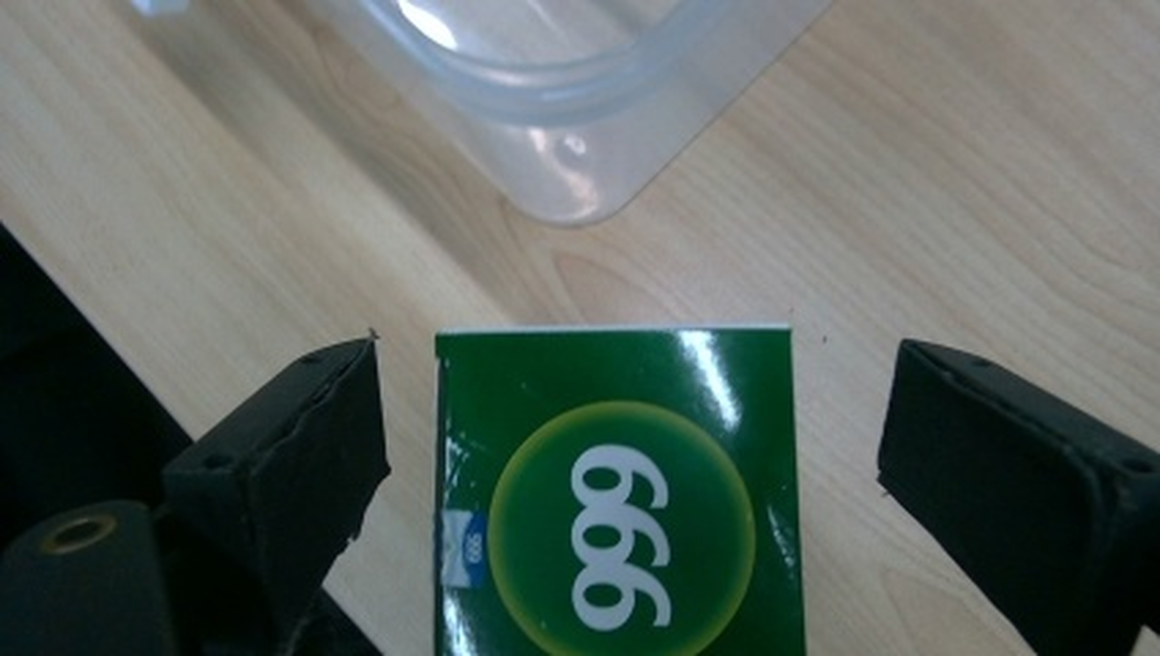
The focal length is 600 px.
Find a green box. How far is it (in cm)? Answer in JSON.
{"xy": [616, 545], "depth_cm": 11.7}
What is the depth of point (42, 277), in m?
0.232
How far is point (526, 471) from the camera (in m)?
0.120
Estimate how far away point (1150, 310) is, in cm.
19.4
